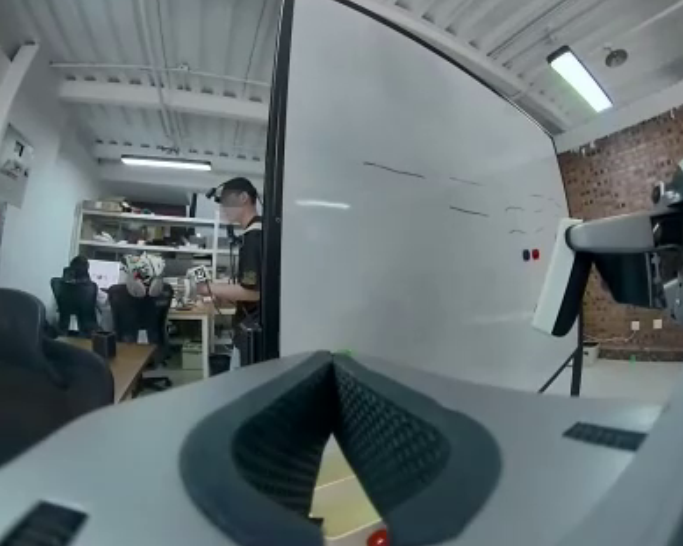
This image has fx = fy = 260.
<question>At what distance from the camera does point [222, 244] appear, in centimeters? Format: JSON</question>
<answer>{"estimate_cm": 403}</answer>
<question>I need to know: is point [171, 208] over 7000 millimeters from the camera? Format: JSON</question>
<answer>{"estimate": false}</answer>
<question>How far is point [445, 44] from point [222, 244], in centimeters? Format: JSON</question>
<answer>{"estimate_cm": 398}</answer>
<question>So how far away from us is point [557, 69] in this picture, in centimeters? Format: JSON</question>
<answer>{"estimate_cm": 134}</answer>
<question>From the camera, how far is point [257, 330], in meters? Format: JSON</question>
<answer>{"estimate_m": 0.28}</answer>
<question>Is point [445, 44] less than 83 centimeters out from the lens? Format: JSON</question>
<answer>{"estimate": false}</answer>
